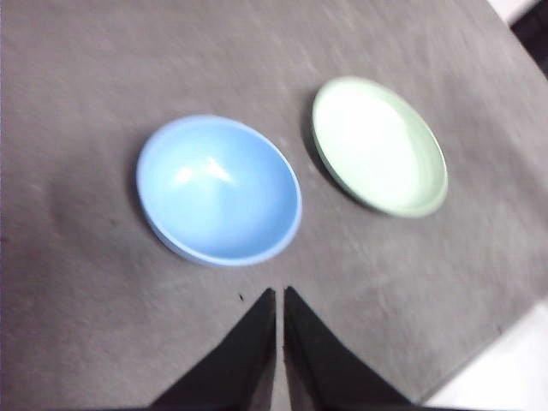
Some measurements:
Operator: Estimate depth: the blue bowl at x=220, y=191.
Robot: ~36.5 centimetres
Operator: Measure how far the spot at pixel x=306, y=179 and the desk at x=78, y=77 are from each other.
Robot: ~24.5 centimetres
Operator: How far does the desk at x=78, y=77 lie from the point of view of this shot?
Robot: ~36.5 centimetres
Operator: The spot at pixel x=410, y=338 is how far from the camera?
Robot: ~39.6 centimetres
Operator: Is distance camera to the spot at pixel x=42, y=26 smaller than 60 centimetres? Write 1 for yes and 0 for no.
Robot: 1
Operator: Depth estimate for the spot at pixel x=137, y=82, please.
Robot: ~39.2 centimetres
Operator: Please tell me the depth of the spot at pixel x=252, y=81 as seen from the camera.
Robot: ~46.5 centimetres
